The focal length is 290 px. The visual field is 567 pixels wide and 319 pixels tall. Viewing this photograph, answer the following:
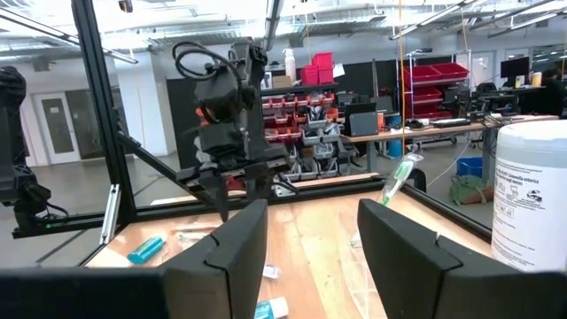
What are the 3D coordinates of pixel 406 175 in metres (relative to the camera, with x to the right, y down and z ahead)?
(0.157, 0.019, 0.368)

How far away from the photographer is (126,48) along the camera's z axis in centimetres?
486.1

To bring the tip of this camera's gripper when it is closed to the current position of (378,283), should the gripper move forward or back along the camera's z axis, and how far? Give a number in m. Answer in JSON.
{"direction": "back", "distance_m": 0.021}

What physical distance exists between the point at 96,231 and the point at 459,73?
4801 mm

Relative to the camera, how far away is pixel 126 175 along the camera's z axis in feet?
2.376

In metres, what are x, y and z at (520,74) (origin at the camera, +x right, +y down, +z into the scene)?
(3.550, -1.302, 4.263)

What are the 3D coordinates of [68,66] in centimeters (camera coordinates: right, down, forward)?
(-358.2, -156.5, 469.2)

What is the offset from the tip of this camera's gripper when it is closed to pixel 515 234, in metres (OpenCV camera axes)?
(0.224, 0.056, 0.179)

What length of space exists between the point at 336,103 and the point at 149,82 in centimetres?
385.7

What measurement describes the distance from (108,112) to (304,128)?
179.1 cm

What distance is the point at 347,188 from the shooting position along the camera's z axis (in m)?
0.785

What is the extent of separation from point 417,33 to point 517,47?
166.3 cm

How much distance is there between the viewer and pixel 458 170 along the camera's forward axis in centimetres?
318.0

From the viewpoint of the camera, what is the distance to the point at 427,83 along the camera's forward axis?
12.840 ft

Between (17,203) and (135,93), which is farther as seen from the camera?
(135,93)

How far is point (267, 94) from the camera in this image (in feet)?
7.770

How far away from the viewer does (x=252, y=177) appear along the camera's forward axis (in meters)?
0.432

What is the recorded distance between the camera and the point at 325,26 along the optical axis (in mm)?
4837

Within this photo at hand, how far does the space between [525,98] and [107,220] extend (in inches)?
186.21

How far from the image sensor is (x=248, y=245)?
0.239 ft

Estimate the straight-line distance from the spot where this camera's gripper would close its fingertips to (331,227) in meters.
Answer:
0.511

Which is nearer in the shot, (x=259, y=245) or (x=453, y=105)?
(x=259, y=245)

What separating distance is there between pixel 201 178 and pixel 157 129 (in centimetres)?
509.8

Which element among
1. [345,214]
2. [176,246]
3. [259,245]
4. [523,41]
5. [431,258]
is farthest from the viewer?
[523,41]

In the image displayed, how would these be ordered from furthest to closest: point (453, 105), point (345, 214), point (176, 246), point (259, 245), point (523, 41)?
point (523, 41)
point (453, 105)
point (345, 214)
point (176, 246)
point (259, 245)

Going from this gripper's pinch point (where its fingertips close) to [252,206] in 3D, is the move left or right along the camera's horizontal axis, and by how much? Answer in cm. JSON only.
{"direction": "left", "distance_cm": 2.1}

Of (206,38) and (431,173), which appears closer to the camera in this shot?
(431,173)
